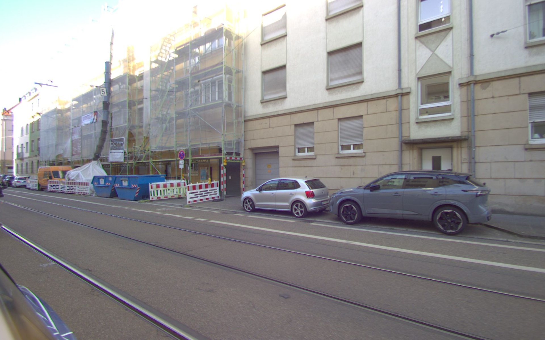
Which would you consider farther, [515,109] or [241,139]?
[241,139]

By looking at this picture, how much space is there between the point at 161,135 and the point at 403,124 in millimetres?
15073

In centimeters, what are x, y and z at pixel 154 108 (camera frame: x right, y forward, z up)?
(-805, 2002, 416)

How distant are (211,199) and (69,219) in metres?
6.70

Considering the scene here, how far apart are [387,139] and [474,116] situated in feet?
9.90

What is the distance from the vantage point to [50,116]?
36054 mm

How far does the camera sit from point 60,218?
32.5 feet

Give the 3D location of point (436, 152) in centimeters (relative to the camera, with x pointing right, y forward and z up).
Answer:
(661, 1115, 65)

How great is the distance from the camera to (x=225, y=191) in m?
15.3

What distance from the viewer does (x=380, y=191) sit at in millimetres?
8293

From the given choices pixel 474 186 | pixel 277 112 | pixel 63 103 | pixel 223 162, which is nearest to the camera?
pixel 474 186

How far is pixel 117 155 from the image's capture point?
23591 millimetres

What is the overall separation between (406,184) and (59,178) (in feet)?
98.3

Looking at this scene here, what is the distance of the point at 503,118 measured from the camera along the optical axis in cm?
949

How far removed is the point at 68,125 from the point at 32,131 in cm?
2338

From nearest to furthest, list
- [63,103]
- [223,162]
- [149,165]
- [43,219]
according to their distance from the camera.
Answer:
1. [43,219]
2. [223,162]
3. [149,165]
4. [63,103]

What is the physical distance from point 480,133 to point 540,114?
1612 mm

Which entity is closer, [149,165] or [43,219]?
[43,219]

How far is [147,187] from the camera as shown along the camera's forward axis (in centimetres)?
1733

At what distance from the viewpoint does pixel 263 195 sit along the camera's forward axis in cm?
1110

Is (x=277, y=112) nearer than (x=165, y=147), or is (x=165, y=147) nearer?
(x=277, y=112)

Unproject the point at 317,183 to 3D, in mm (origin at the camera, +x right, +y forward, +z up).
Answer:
(1786, 10324, -521)

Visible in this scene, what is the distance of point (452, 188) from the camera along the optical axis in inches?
283
